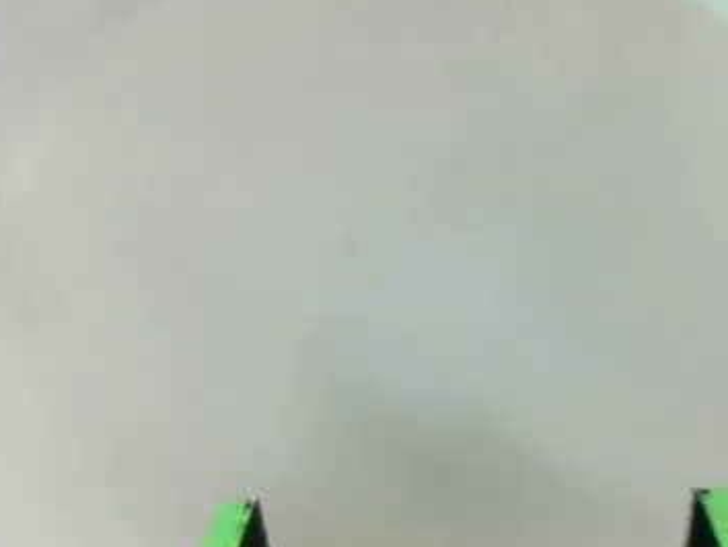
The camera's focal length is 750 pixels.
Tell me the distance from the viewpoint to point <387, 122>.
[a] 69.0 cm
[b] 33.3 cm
[b]
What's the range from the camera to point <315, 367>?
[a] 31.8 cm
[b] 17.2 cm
[a]
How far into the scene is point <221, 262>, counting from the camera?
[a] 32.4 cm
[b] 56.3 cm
[a]
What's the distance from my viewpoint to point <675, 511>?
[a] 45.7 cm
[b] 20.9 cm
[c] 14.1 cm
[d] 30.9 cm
[d]
